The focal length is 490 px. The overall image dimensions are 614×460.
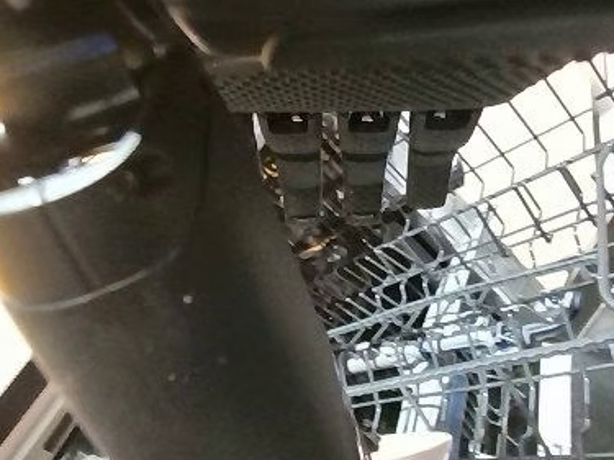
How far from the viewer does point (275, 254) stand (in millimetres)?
67

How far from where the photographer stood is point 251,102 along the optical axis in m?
0.088

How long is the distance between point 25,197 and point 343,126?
0.328 ft

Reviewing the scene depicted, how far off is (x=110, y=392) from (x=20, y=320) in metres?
0.013

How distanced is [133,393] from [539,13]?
6.4 cm

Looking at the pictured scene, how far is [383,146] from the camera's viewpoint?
0.477 ft

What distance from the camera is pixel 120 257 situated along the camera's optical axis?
53 millimetres

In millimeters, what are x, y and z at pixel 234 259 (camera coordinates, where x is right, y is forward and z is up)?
(-9, 60, -4)

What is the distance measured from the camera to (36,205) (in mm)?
50

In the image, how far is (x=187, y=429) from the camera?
63mm

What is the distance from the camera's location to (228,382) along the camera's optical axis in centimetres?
6.2

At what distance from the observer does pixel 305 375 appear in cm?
7.0

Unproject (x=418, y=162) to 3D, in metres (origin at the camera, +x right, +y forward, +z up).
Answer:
(0.034, 0.153, 0.020)

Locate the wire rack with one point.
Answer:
[560, 380]

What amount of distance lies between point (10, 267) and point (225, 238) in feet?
0.075
